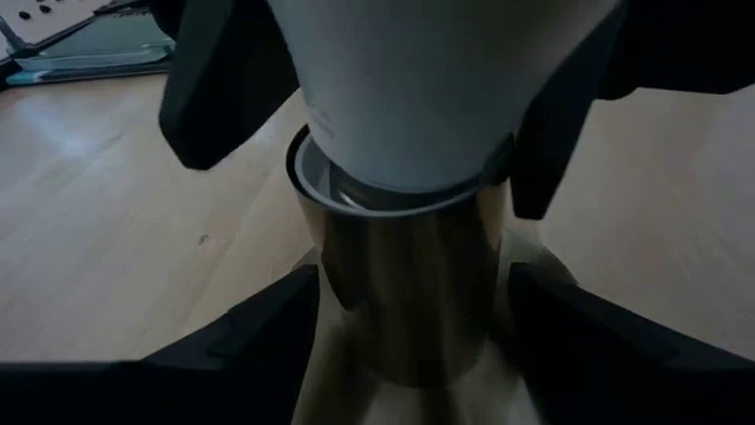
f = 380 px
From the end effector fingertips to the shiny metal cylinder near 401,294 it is 0.9 inches.
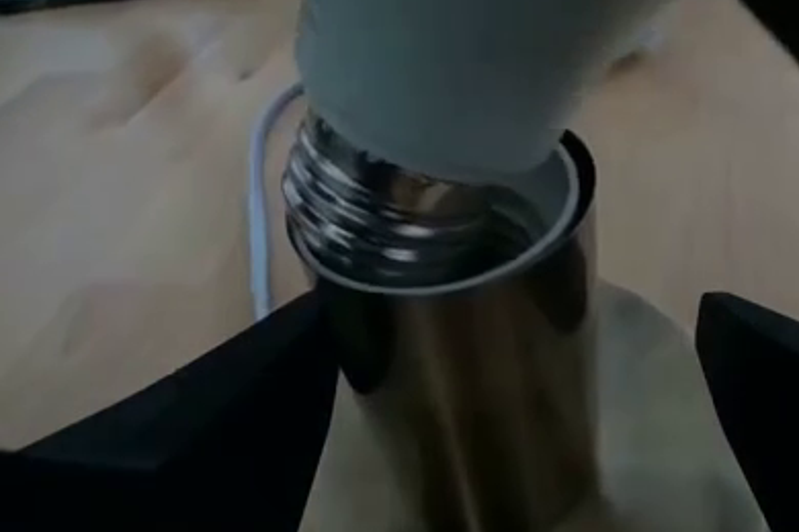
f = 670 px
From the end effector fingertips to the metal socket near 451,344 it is 0.9 inches.
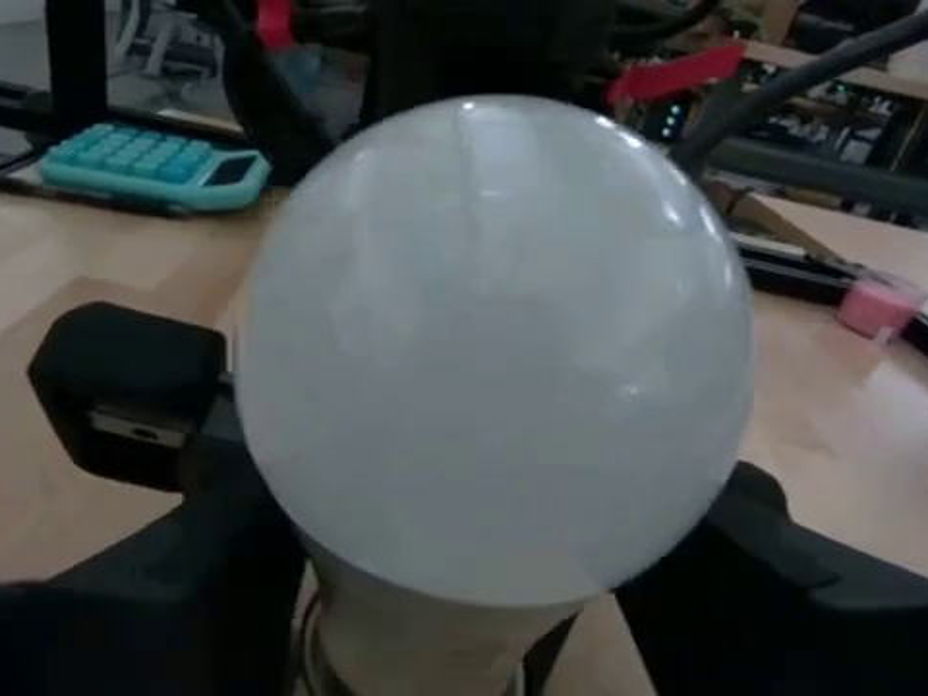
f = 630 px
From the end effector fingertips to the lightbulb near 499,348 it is 2.2 inches.
